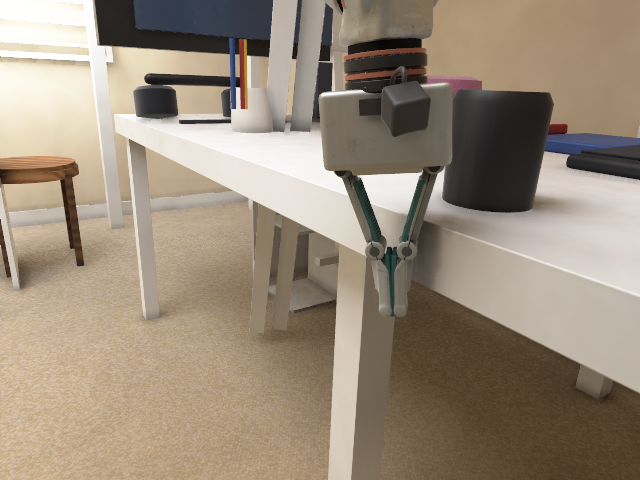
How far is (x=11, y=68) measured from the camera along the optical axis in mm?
2519

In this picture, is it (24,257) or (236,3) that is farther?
(24,257)

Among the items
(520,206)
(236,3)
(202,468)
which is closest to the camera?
(520,206)

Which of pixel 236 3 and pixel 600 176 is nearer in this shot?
pixel 600 176

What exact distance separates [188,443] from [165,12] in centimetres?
103.6

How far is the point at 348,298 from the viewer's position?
73.5 cm

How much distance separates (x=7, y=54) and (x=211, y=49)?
1.988 meters

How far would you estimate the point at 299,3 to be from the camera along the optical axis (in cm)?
124.2

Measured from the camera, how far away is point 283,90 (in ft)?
3.495

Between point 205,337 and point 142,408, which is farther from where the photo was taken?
point 205,337

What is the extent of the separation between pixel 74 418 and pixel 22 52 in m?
2.195

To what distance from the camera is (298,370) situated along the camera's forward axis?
144.8 cm

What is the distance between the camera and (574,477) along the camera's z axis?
1.079 meters

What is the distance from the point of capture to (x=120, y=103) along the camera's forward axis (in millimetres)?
2860

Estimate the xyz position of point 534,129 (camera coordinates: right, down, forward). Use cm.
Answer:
(19.4, -10.0, 41.7)

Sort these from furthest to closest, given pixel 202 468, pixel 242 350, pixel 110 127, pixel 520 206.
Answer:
1. pixel 110 127
2. pixel 242 350
3. pixel 202 468
4. pixel 520 206

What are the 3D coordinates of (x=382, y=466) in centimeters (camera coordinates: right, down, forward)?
(14.8, 53.6, 109.1)

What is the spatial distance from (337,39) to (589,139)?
1.139 m

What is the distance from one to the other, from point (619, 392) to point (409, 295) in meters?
0.828

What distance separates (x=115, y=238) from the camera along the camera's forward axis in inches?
102.08

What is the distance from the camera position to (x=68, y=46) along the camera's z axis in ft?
8.556

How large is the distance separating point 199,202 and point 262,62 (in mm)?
1063

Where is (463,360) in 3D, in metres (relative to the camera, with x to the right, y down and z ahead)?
(0.477, 0.401, 1.532)
